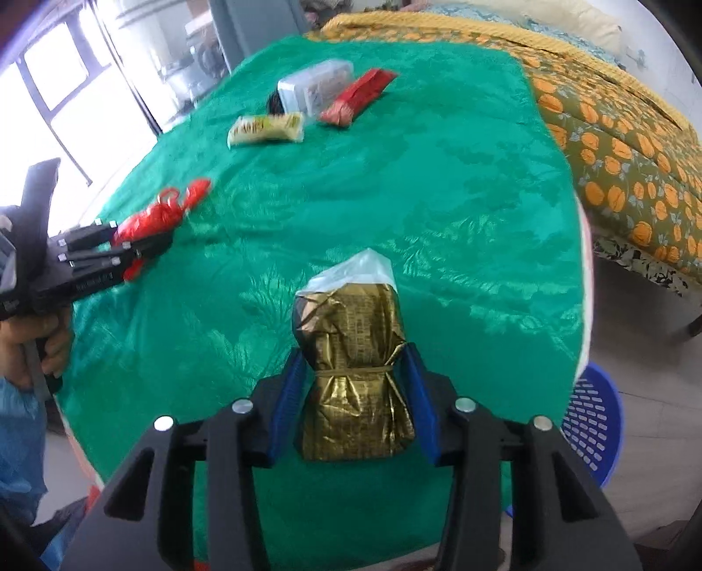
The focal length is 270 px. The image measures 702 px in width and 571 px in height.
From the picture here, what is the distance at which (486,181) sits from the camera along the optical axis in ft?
0.577

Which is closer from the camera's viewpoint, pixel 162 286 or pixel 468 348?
pixel 468 348

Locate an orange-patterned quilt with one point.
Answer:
[622, 131]

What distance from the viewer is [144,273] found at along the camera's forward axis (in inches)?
7.41

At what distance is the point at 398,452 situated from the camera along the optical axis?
0.304ft

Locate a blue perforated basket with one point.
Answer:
[589, 421]

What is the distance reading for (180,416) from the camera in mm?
126

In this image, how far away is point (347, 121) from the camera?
0.776 ft

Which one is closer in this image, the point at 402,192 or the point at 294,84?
the point at 402,192

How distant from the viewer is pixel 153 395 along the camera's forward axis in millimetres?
133

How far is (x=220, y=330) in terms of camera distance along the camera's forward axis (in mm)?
148

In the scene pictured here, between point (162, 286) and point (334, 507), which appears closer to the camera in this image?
point (334, 507)

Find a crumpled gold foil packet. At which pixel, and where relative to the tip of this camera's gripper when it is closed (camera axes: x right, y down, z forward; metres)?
(355, 377), offset (0.001, -0.003, -0.027)

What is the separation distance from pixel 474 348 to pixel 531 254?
0.072 meters

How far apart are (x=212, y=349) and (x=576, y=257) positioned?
0.232 metres

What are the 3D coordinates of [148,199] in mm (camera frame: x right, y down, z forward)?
(-256, -116, 257)

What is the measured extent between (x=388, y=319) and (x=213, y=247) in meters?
0.146

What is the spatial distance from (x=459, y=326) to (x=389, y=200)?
0.322 ft

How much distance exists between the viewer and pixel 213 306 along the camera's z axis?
0.516ft

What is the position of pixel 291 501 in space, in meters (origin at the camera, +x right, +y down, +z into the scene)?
(-0.028, 0.102, 0.099)
